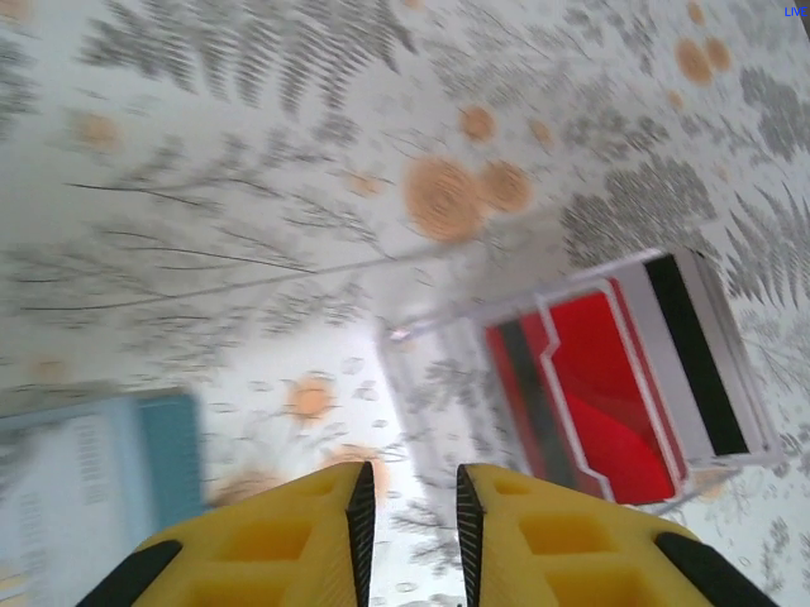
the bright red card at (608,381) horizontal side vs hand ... right
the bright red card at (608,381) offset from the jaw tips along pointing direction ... 9.5 cm
